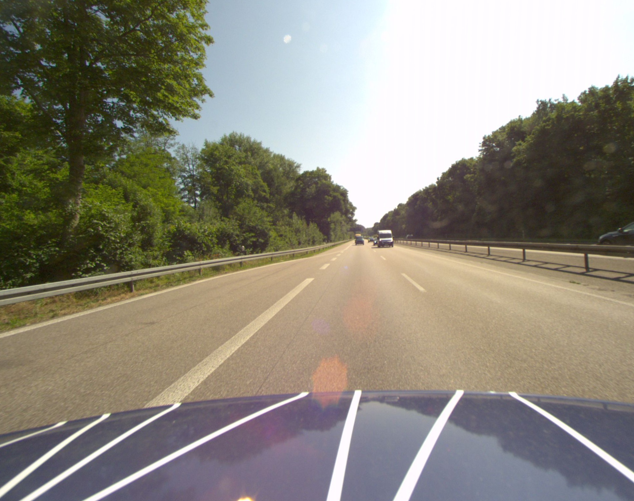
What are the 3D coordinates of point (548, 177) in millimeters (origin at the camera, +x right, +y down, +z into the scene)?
(27236, -8581, 31534)

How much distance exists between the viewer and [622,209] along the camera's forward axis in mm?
22446

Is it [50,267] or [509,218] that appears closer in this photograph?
[50,267]

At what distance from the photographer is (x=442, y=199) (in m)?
74.5

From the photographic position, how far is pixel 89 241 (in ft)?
35.3

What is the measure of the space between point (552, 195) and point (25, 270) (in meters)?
45.9

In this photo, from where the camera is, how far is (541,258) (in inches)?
528

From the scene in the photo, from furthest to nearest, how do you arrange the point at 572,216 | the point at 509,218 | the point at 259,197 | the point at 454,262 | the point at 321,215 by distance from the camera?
the point at 259,197
the point at 321,215
the point at 509,218
the point at 572,216
the point at 454,262

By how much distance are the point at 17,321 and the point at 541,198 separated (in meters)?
46.6

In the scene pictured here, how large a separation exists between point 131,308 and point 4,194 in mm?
17550

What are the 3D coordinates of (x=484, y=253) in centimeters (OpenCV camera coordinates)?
(1132, 24, 1879)

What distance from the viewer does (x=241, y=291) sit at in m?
10.6

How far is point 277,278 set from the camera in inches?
532

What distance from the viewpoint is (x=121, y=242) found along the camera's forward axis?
12380 mm

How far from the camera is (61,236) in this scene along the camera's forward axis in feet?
38.1

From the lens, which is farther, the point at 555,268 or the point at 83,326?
the point at 555,268

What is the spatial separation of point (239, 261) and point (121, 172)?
25767 millimetres

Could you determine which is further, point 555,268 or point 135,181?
point 135,181

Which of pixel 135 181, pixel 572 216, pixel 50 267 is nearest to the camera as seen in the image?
pixel 50 267

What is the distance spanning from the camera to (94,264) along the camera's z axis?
35.6 feet

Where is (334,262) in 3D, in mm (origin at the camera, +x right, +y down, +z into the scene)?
(1312, 781, 20590)

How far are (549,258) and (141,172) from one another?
3802cm

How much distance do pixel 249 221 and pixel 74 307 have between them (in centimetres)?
1474
